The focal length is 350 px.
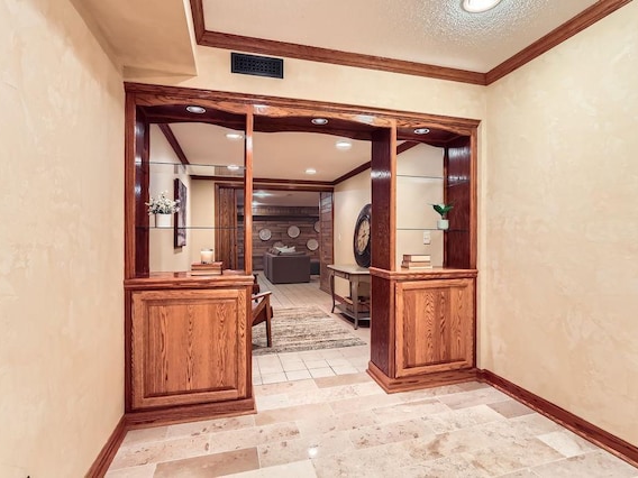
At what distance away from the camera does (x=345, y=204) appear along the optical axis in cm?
662

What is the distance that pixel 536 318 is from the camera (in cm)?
237

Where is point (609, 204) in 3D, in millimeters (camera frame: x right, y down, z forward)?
(1645, -194, 1895)

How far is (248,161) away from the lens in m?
2.45

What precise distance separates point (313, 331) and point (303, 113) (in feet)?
9.59

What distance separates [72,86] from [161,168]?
142cm

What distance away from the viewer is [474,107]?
2836 millimetres

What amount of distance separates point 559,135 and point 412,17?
1.21m

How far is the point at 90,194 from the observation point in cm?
172

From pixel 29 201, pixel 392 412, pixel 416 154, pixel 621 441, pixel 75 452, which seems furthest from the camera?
pixel 416 154

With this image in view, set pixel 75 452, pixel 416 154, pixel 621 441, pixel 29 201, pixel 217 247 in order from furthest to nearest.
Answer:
pixel 217 247 > pixel 416 154 > pixel 621 441 > pixel 75 452 > pixel 29 201

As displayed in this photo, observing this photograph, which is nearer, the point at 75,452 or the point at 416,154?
the point at 75,452

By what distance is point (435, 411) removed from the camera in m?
2.36

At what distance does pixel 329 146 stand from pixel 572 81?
2.76m

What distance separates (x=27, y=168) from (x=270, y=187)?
225 inches

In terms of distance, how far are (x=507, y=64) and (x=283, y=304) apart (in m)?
5.08

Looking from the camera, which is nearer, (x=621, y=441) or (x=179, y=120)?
(x=621, y=441)

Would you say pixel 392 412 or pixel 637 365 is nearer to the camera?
pixel 637 365

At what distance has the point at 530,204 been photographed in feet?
7.88

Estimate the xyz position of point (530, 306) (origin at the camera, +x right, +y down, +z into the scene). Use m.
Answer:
(1.52, 0.48, 2.42)

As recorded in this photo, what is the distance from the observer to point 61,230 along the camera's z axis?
1.43 meters

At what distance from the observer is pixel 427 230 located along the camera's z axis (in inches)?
138

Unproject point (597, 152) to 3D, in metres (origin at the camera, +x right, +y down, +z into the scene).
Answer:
(1.64, -0.51, 1.97)
